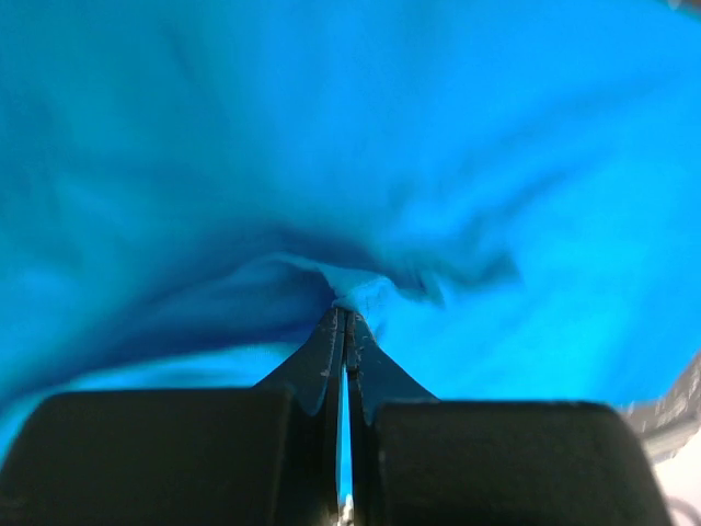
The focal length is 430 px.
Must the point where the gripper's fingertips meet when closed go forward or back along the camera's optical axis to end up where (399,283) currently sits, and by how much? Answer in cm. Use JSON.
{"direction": "forward", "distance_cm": 4.8}

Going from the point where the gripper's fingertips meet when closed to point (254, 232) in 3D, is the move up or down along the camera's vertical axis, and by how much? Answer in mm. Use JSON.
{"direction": "up", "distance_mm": 32}

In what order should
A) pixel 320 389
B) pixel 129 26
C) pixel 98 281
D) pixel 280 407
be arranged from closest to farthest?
pixel 280 407 < pixel 320 389 < pixel 129 26 < pixel 98 281

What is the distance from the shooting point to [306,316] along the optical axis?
0.183m

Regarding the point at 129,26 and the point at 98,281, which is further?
the point at 98,281

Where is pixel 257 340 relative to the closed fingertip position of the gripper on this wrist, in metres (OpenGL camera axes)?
(-0.038, -0.011, -0.030)

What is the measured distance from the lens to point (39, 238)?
0.407ft

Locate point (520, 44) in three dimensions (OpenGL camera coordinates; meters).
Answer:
(0.063, 0.084, -0.159)

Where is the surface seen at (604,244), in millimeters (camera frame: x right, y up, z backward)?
(152, 13, -256)

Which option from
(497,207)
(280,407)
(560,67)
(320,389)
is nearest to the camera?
(280,407)

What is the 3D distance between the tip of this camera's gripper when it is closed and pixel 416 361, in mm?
103

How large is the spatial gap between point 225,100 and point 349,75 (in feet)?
0.134

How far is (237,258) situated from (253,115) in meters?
0.051

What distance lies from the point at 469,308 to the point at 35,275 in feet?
0.629

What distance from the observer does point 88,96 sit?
11.2 cm

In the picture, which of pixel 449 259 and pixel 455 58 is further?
pixel 449 259

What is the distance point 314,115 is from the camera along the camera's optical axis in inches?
5.49

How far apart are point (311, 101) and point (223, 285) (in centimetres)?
7.3

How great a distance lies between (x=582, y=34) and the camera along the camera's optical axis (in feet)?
0.555

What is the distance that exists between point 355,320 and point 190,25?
9.5cm

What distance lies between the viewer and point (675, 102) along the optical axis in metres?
0.217

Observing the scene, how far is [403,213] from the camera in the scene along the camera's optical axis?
17.6 cm

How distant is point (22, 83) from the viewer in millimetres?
105

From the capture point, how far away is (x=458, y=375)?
0.877ft

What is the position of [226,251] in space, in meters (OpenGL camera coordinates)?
(-0.045, 0.006, -0.152)

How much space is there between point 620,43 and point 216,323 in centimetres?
20.5
